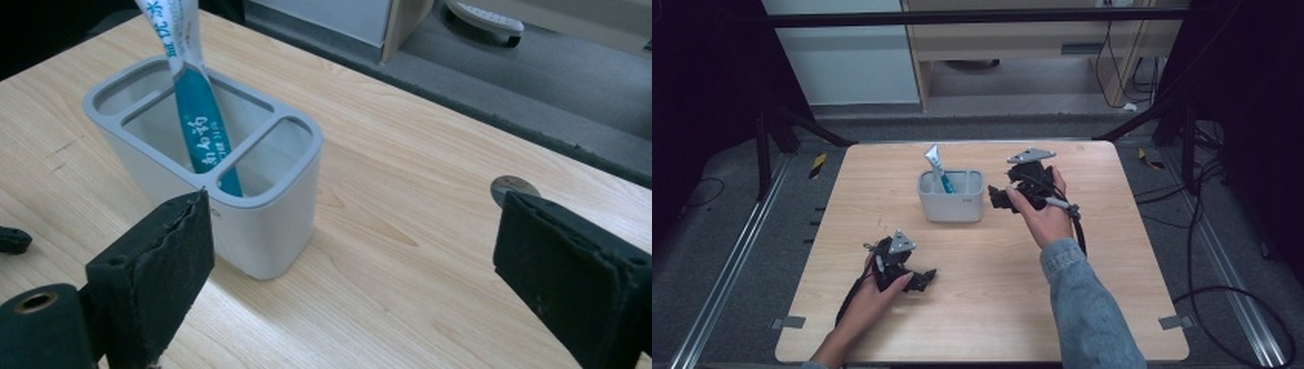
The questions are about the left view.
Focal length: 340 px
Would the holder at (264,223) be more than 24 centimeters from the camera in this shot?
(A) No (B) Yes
A
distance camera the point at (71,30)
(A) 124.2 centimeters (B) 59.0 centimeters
A
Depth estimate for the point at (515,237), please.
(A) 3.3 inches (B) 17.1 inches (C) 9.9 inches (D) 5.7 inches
A
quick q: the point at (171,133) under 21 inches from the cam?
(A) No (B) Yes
B
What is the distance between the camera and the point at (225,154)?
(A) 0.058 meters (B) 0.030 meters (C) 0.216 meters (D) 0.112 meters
C
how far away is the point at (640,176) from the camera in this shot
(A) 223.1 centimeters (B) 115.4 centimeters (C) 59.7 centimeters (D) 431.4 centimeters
B
